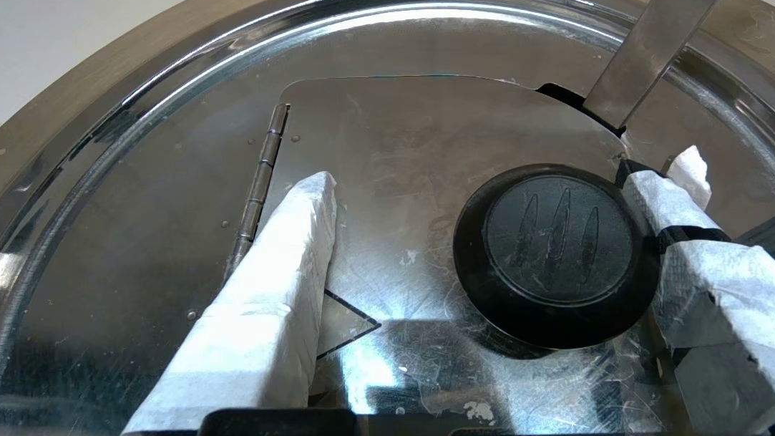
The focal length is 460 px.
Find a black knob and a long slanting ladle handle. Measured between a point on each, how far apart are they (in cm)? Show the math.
Black knob: pixel (557, 245), depth ≈ 9.3 cm
Long slanting ladle handle: pixel (660, 23), depth ≈ 12.0 cm
Difference in the image plane ≈ 6.5 cm
Depth difference = 12.0 − 9.3 = 2.7 cm
Total distance = √(difference in the image plane² + depth difference²) = √(6.5² + 2.7²) = 7.0 cm
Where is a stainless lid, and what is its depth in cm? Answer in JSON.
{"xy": [424, 130], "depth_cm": 13.4}
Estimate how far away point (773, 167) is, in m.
0.127
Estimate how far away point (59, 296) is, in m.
0.117
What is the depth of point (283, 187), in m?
0.127
